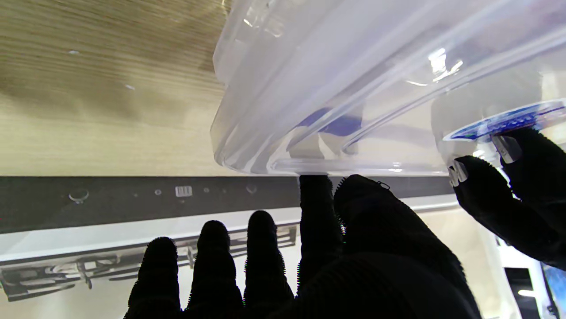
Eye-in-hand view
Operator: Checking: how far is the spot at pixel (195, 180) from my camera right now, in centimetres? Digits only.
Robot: 42
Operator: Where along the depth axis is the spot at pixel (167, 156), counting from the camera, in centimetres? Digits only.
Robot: 30
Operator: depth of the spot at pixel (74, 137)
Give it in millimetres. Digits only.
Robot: 216
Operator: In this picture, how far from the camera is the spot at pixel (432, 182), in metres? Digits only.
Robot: 0.74
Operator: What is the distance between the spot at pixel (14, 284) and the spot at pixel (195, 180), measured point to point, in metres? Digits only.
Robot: 0.24
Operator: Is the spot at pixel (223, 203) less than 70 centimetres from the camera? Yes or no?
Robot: Yes
